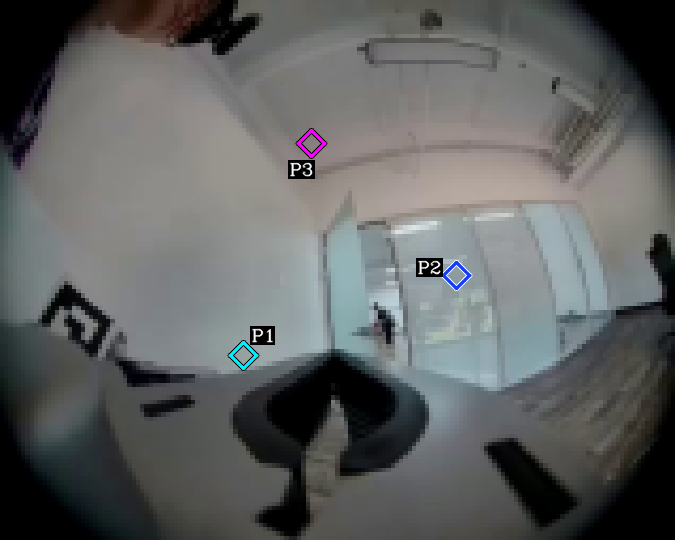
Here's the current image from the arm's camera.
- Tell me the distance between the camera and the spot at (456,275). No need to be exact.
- 1.6 m.
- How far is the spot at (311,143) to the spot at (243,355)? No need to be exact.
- 2.5 m.
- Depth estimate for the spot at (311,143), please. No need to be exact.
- 1.9 m.
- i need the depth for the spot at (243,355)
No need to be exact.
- 0.7 m.
